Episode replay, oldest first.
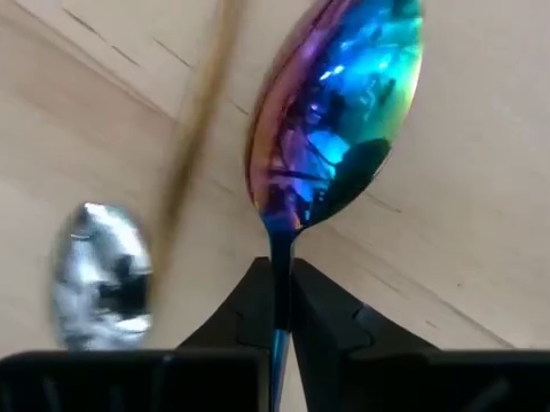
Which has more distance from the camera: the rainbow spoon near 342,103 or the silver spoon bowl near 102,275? The silver spoon bowl.
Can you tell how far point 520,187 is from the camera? 11.9 cm.
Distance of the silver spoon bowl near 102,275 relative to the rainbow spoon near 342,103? 9.5 cm.
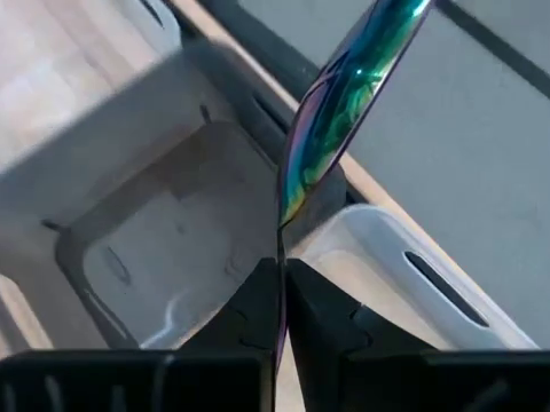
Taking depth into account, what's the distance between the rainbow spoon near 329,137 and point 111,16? 32.9 cm.
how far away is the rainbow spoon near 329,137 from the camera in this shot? 9.5 cm.
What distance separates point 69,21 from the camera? 33.0 cm.
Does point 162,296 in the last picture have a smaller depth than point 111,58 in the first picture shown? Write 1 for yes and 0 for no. 0
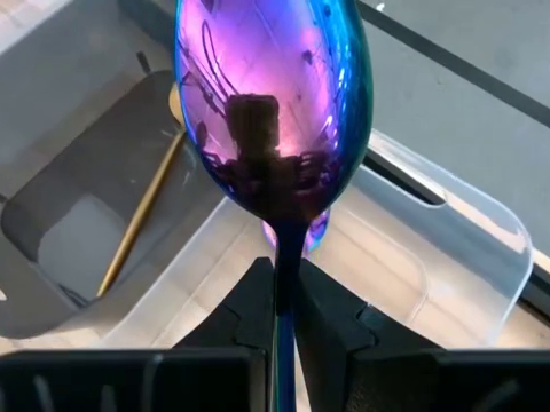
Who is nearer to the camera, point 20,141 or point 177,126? Point 20,141.
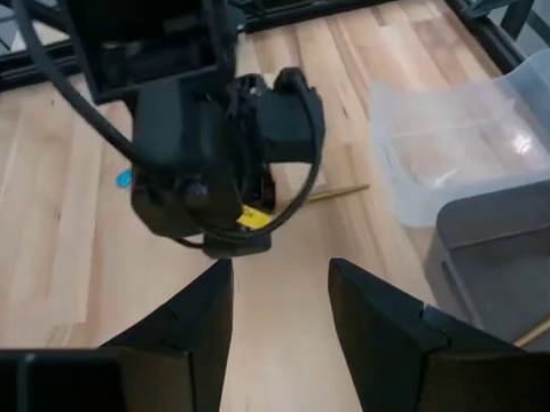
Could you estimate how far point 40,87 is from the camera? 57.5 cm.
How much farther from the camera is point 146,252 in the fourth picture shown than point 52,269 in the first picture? 27.8 cm.
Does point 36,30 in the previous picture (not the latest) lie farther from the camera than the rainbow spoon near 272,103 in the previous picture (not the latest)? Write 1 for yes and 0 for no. 1
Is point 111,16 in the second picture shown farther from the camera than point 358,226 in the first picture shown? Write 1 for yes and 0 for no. 1
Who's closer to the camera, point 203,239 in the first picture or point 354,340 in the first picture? Point 354,340 in the first picture.
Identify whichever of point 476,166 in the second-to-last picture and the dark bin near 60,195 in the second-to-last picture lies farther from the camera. Point 476,166 in the second-to-last picture.
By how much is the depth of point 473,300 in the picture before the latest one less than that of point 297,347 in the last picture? 8.6 cm.
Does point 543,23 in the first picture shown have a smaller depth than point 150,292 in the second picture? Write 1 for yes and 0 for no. 1
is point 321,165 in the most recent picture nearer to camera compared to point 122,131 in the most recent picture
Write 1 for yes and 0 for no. 1
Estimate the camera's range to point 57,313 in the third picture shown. 23.1 cm.
